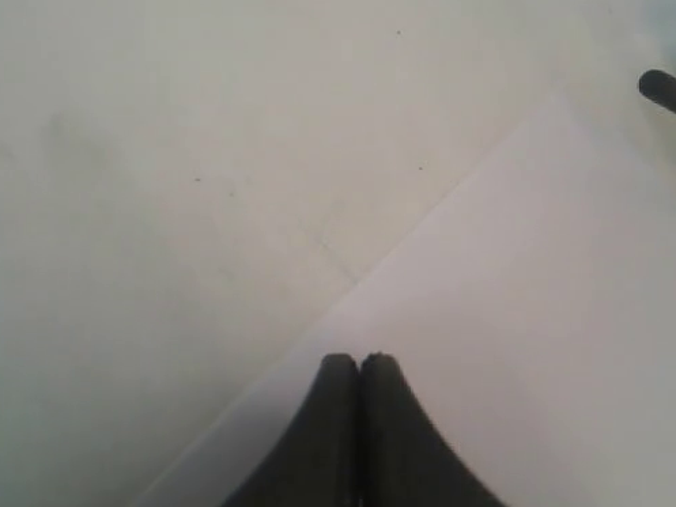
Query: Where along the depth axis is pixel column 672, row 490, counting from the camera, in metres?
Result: Pixel column 672, row 490 sits about 0.158 m away.
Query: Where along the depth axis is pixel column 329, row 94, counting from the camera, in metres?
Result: Pixel column 329, row 94 sits about 0.161 m away.
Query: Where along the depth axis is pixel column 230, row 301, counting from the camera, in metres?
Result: Pixel column 230, row 301 sits about 0.123 m away.
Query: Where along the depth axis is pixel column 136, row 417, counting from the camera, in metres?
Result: Pixel column 136, row 417 sits about 0.106 m away.
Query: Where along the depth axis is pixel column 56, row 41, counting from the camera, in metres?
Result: Pixel column 56, row 41 sits about 0.129 m away.
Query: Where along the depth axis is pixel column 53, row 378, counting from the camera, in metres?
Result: Pixel column 53, row 378 sits about 0.102 m away.
